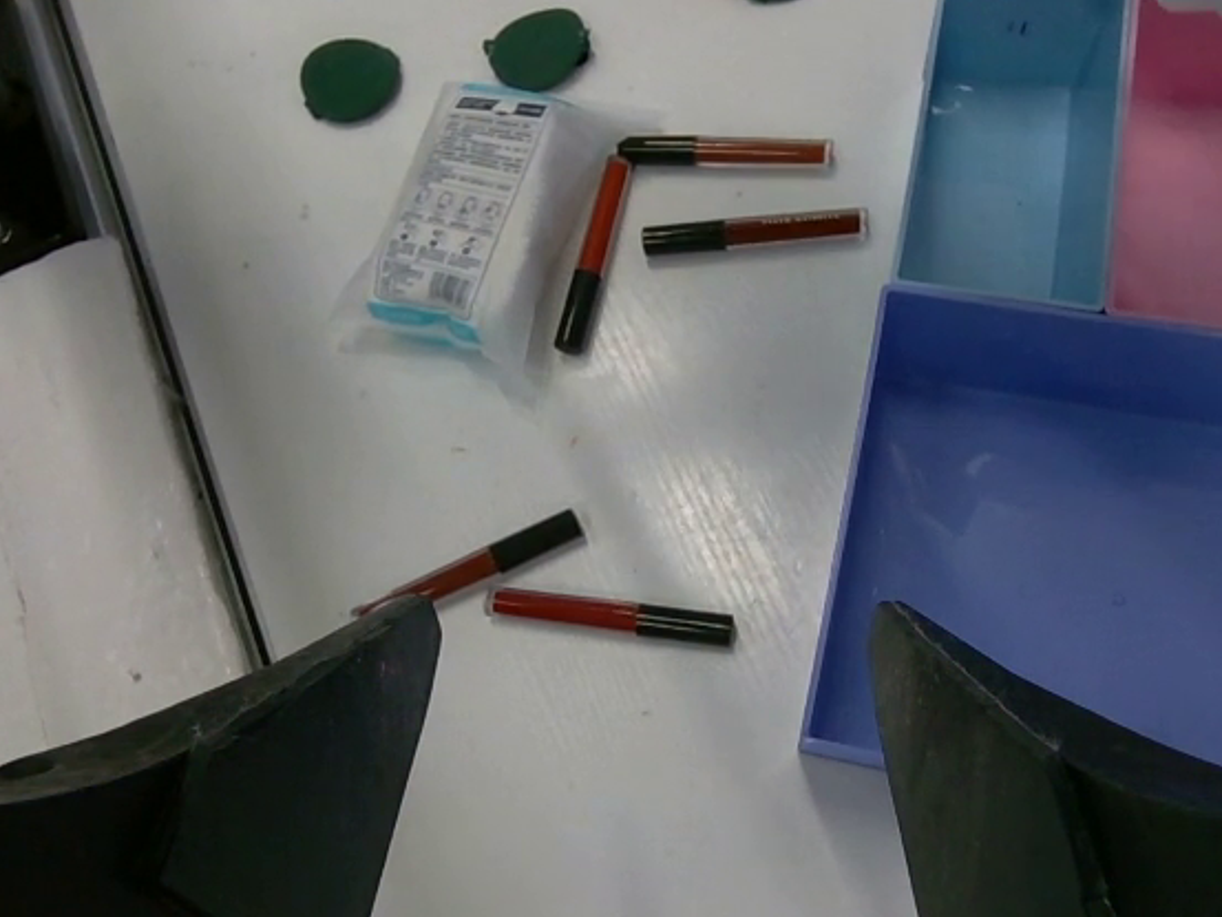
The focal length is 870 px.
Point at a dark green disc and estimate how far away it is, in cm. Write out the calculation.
Pixel: (542, 45)
Edges: (495, 74), (586, 29)
Apparent size = sqrt((586 - 495)**2 + (74 - 29)**2) = 102 px
Physical size ~ 5.3 cm
Distance = focal length * physical size / apparent size = 870 * 5.3 / 102 = 45.2 cm
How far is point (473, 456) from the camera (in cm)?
39.1
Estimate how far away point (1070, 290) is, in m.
0.346
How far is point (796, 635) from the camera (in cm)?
35.0
